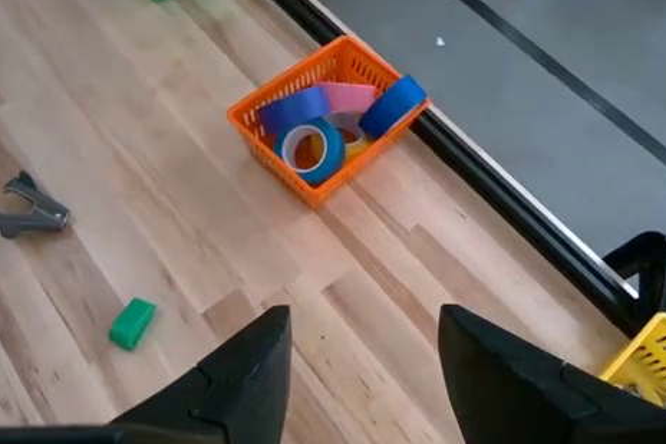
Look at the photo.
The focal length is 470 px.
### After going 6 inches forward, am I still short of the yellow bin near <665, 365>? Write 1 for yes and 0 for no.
1

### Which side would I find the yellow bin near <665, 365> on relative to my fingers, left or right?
Right.

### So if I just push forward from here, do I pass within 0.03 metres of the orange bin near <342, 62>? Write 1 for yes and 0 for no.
0

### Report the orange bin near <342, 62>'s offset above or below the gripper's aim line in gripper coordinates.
6.1 centimetres up.

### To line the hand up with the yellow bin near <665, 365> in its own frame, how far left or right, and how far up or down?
25.8 centimetres right and 16.4 centimetres down.

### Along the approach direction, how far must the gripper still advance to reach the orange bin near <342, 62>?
39.9 centimetres.

